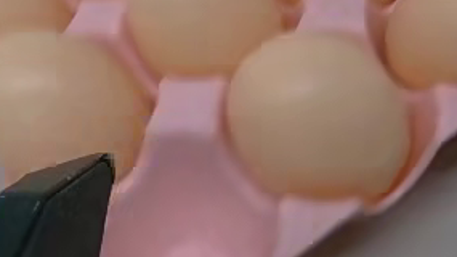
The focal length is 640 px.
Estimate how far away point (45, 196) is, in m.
0.078
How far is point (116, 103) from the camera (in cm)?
14.7
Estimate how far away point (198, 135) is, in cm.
14.6
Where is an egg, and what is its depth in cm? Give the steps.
Pixel: (316, 116)
Edge pixels: (226, 115), (408, 115)
Size in the image = 408 - 226 = 182 px
Physical size ≈ 4.1 cm
Distance = focal length · physical size / size in the image = 640 · 4.1 / 182 = 14.4 cm
